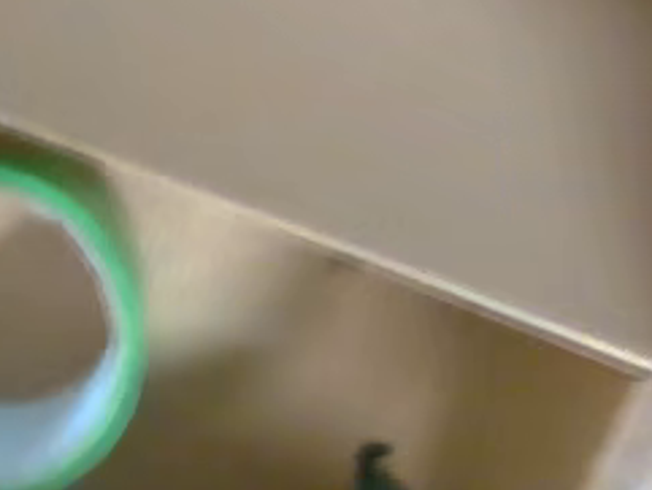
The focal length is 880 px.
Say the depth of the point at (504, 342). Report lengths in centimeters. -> The camera is 25.5 cm from the point at (504, 342).
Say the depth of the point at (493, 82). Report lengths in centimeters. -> The camera is 19.6 cm from the point at (493, 82).
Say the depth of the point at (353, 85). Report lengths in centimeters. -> The camera is 17.9 cm from the point at (353, 85).
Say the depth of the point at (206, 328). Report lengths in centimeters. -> The camera is 26.5 cm from the point at (206, 328).
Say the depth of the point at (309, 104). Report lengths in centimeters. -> The camera is 17.2 cm from the point at (309, 104).
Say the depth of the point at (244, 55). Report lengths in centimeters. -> The camera is 17.2 cm from the point at (244, 55).
